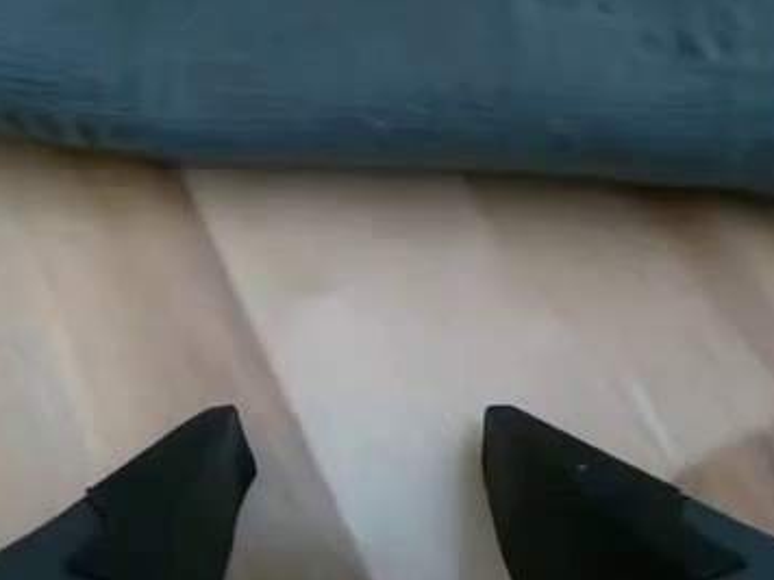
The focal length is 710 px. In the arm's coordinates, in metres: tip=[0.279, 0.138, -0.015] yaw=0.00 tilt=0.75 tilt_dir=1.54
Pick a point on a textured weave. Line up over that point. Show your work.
Textured weave: pixel (748, 57)
Where the gripper would land: (364, 452)
Gap right in the picture ≈ 0.074 m
Gap up in the picture ≈ 0.072 m
Picture right, in the arm's axes = (cos(yaw), sin(yaw)) = (cos(0.00), sin(0.00)) = (1.000, 0.000)
Picture up, in the arm's axes = (-sin(yaw), cos(yaw)) = (0.000, 1.000)
Move = gap right × picture right + gap up × picture up = 0.074 × (1.000, 0.000) + 0.072 × (0.000, 1.000) = (0.074, 0.072) m
New position = tip + move = (0.279, 0.138) + (0.074, 0.072) = (0.353, 0.210) m
Distance to move = √(0.074² + 0.072²) = 0.103 m
Already lined up (within 0.02 m)? 0.103 ≥ 0.02, so no
